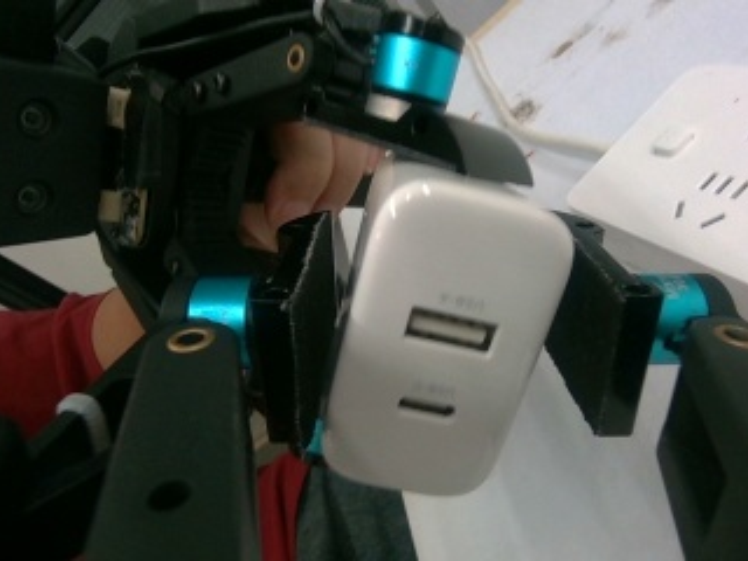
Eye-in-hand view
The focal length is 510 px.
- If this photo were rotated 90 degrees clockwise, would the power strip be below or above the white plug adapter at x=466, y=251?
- below
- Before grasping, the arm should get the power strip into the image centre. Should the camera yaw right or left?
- right
